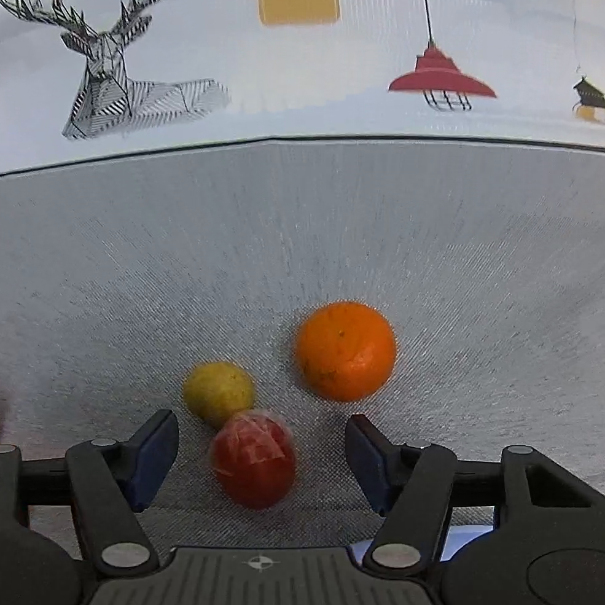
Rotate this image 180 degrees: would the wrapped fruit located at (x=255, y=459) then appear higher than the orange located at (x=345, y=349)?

yes

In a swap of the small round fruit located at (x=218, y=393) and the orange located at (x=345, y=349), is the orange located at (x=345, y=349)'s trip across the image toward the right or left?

left

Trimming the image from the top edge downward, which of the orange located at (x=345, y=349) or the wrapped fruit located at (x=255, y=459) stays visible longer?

the wrapped fruit

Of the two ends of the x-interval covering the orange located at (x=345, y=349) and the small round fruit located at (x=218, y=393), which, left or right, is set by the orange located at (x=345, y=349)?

right

